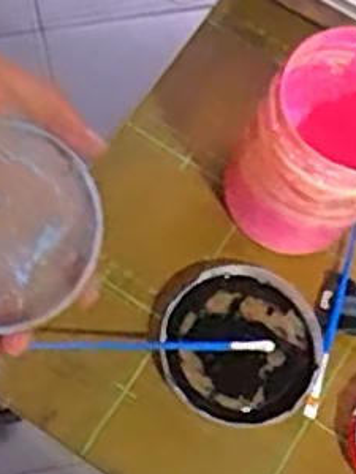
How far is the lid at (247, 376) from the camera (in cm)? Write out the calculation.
Edges: (150, 334), (321, 334)
Real span: about 10.6 cm
Apparent span = 321 - 150 = 171 px
Focal length: about 890 px
Depth = focal length * real span / apparent span = 890 * 10.6 / 171 = 55.2 cm
